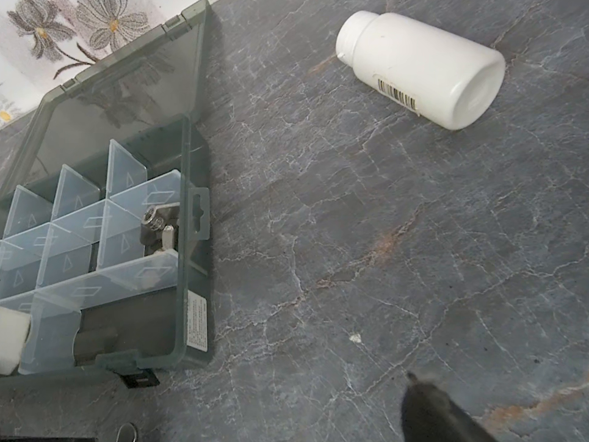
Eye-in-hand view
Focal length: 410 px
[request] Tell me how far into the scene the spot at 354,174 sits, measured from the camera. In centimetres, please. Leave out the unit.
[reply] 32.1
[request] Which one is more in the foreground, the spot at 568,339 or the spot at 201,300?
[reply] spot at 568,339
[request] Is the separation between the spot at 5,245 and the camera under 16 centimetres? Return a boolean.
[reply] false
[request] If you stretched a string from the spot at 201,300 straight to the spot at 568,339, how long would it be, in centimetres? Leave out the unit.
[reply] 20.4
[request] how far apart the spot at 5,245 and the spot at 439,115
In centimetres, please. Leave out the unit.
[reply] 40.2
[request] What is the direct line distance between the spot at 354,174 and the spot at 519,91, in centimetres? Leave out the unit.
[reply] 10.9
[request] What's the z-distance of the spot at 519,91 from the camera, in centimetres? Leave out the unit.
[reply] 30.1
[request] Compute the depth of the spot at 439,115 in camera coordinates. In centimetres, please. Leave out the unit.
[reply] 28.4
